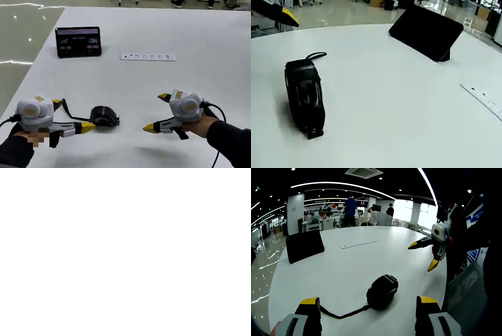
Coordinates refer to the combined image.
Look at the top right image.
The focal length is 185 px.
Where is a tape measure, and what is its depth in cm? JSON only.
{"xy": [305, 97], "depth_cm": 23.6}
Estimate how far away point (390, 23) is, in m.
3.31
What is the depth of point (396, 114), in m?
0.31
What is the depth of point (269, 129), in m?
0.26
